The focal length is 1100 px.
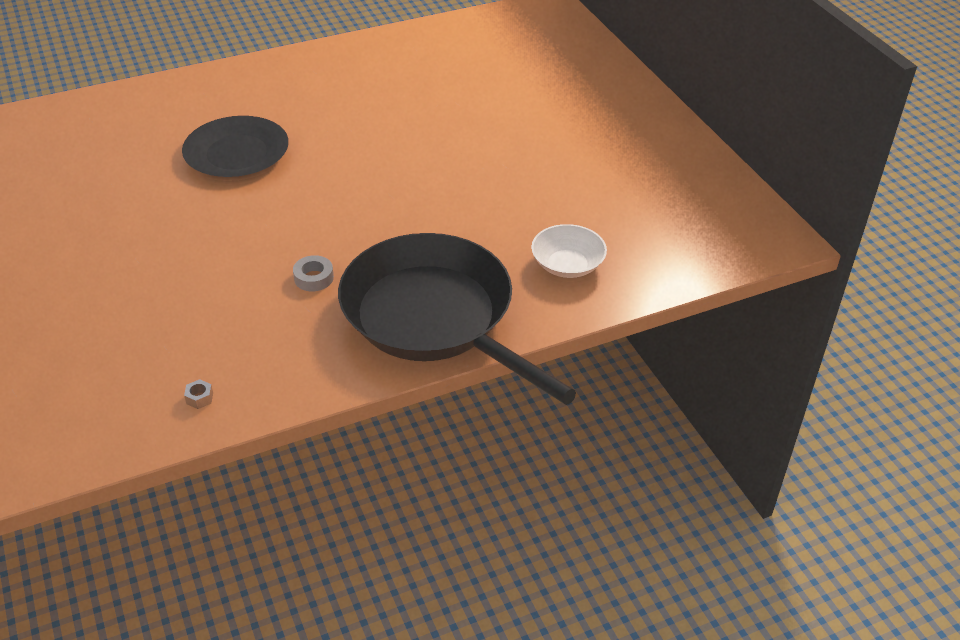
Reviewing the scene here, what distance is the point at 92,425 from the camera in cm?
139.8

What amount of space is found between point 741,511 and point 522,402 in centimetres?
49.4

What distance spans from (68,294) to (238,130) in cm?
43.8

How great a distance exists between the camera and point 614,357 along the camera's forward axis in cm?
239.8

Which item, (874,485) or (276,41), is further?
(276,41)

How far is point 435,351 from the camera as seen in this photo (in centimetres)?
144.3

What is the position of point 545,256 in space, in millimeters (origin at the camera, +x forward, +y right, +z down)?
(1629, 97, -94)

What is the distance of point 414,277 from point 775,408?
0.737 m

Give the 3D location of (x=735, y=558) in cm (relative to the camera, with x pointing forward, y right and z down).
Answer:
(203.1, 47.0, 43.9)

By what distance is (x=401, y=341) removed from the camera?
1505 mm

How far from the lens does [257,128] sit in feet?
6.083

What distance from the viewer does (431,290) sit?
5.181 ft

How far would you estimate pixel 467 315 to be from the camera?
1543mm

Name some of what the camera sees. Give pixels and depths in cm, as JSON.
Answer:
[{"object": "pan", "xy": [435, 302], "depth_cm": 156.1}, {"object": "nut", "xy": [196, 389], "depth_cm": 143.4}]

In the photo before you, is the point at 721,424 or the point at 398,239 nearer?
the point at 398,239

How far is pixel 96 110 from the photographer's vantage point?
6.259ft

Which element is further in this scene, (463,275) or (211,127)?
(211,127)

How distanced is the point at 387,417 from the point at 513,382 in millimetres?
280
